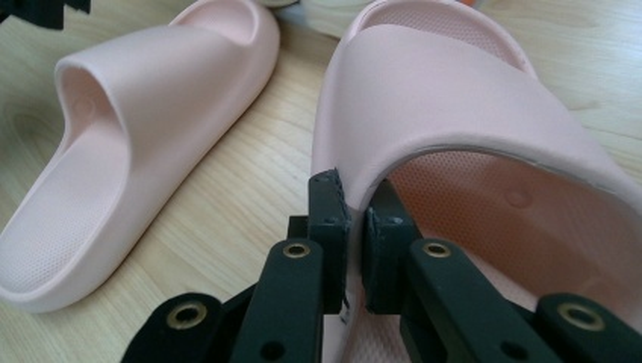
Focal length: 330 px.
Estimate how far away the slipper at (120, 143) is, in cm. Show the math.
True size ≈ 9.8 cm
Opposite edges: (59, 93), (175, 188)
Apparent size = √((175 − 59)² + (188 − 93)²) = 150 px
Depth = focal length × true size / apparent size = 330 × 9.8 / 150 = 21.6 cm
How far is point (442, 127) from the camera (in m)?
0.081
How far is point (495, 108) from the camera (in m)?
0.089
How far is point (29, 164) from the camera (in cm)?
28.2
